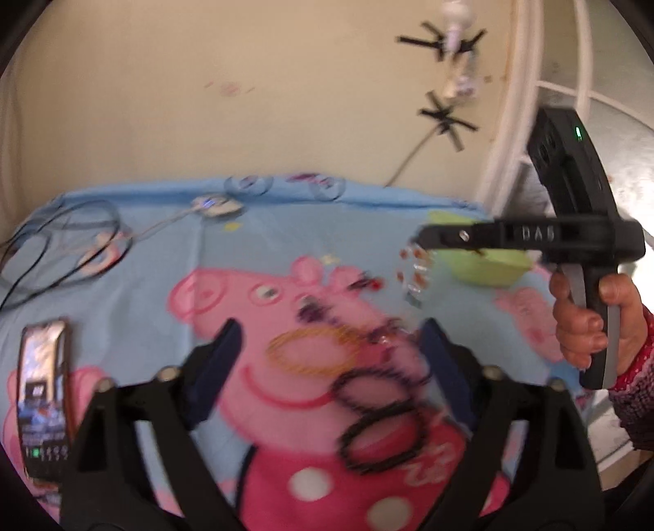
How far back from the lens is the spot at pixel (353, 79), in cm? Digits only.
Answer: 40.3
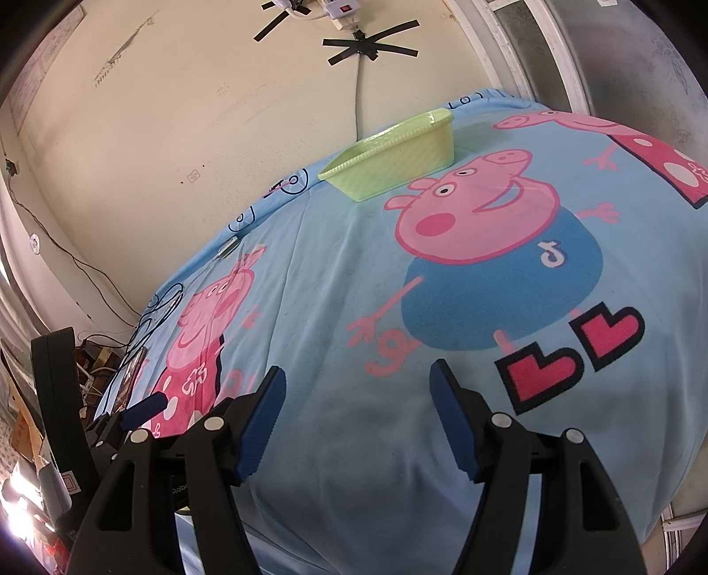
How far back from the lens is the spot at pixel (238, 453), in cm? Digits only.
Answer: 6.5
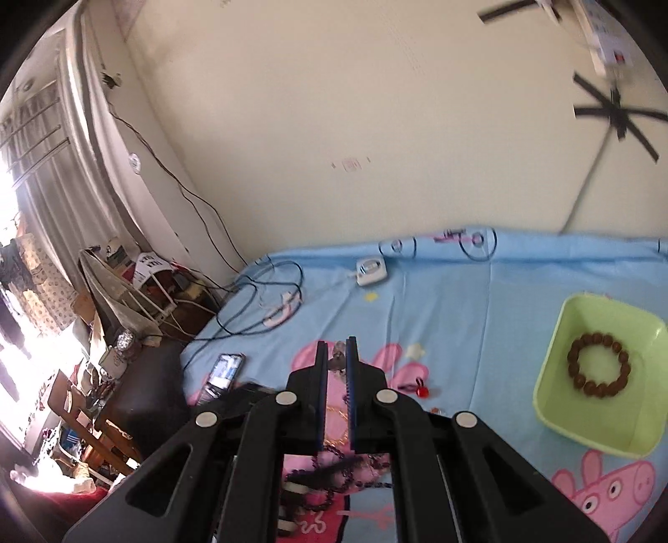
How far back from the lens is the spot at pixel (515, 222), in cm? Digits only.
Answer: 34.9
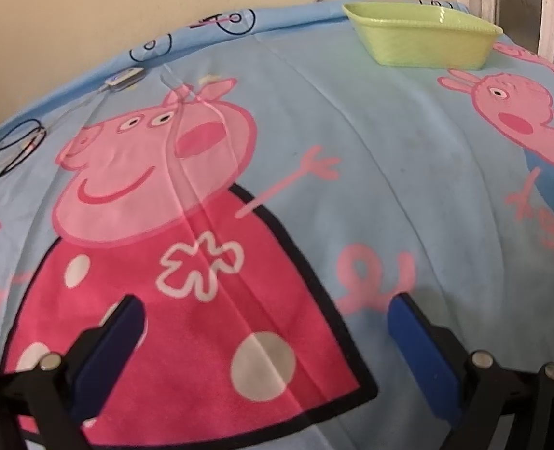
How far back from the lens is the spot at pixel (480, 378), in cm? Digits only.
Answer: 5.7
